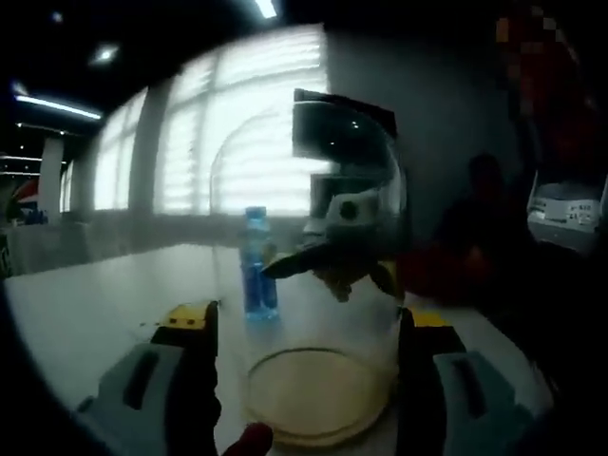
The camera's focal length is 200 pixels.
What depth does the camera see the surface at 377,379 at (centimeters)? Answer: about 17.2 cm
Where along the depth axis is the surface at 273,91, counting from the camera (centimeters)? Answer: about 135.2 cm
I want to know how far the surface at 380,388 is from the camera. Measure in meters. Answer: about 0.156 m
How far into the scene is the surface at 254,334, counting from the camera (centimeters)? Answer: about 30.0 cm
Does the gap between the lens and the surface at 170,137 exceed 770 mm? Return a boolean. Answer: true
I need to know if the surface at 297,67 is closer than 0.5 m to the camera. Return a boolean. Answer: false
